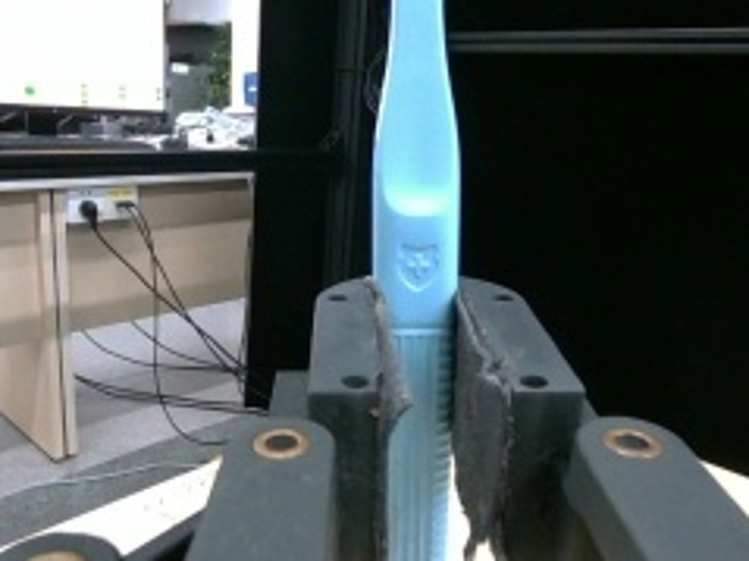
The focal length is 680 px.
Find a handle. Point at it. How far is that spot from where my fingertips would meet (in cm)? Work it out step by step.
Where the fingertips would meet: at (418, 334), depth ≈ 11.4 cm
Handle: at (412, 302), depth ≈ 9.9 cm
Forward = object depth - fingertip depth = 9.9 - 11.4 = -1.5 cm
Right of the fingertips ≈ -0.2 cm
Down from the fingertips ≈ -0.5 cm
Total distance = √(forward² + right² + down²) = √((-1.5)² + (-0.2)² + (-0.5)²) = 1.6 cm
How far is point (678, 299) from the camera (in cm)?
105.8
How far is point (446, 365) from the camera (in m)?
0.103
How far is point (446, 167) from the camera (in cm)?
9.5
